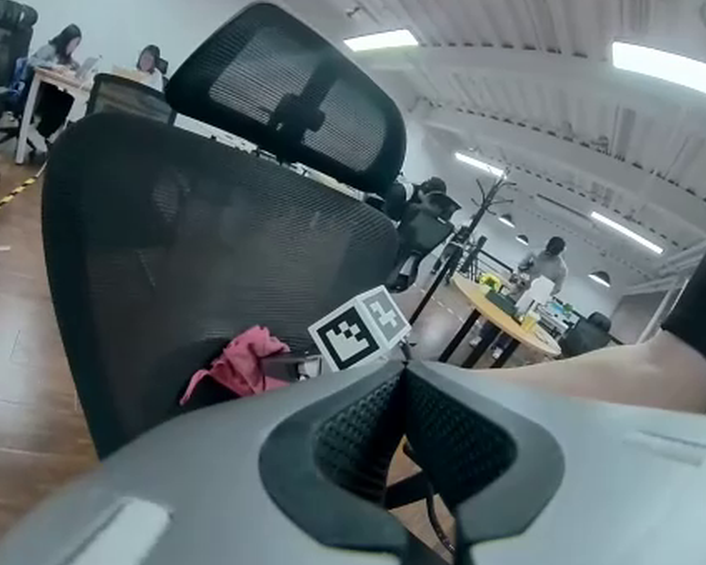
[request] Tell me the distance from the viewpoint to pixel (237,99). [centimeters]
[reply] Around 23.1 centimeters
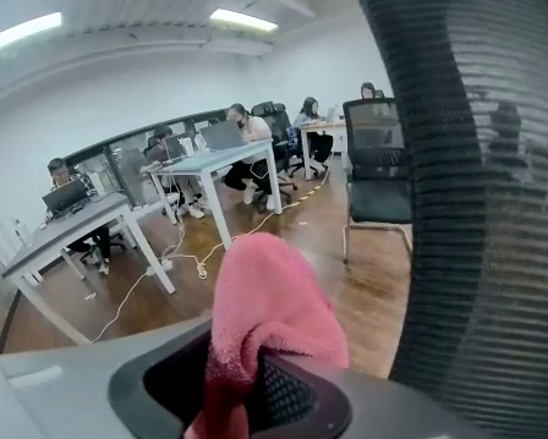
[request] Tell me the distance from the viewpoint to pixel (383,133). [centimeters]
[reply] Around 109.1 centimeters
